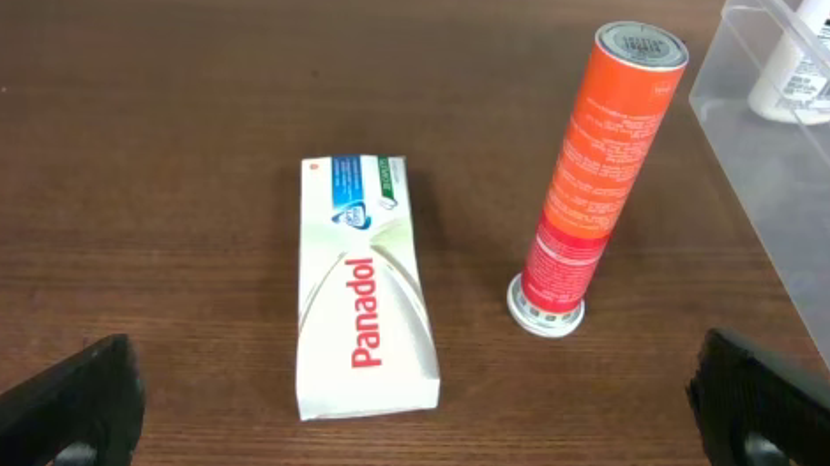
> The white Calamol bottle won't move. To reach it, does the white Panadol box @ <364, 338> go up or down in the image?
(A) down (B) up
(B) up
> Which direction, right or left, would a robot push the white Calamol bottle to get it to the white Panadol box @ <364, 338>?
(A) right (B) left
(B) left
> Does a forward move of 2 in take the gripper's fingertips past the white Panadol box @ <364, 338>?
(A) Yes (B) No
(B) No
> Is a 5 in forward movement of the gripper going to overshoot the white Calamol bottle with the fingertips?
(A) No (B) Yes
(A) No
